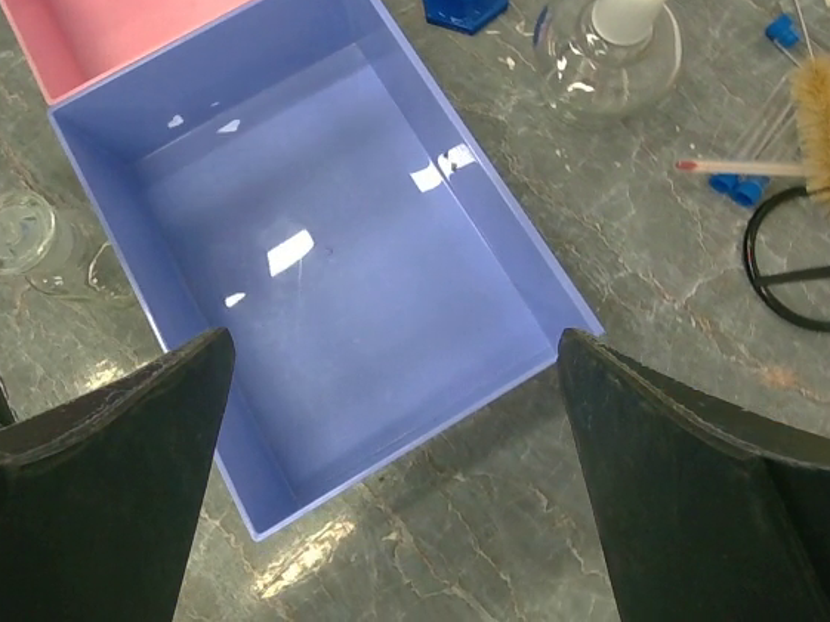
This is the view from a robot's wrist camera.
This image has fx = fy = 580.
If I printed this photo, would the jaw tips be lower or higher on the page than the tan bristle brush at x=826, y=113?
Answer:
lower
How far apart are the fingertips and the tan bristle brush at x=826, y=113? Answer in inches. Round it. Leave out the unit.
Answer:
11
